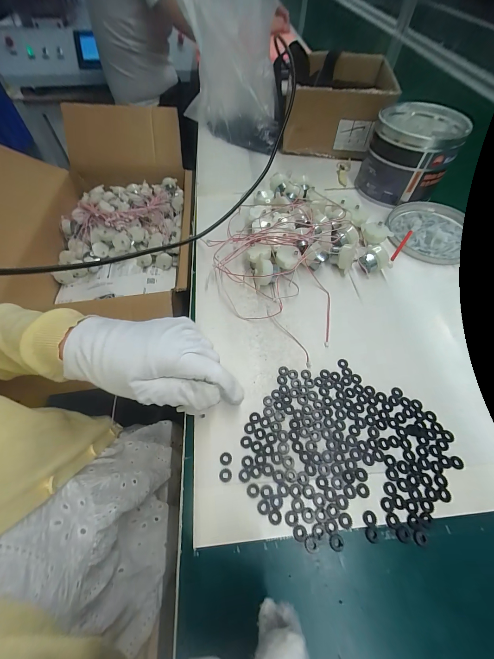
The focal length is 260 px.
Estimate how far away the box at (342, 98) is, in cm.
53.5
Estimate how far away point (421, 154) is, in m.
0.373
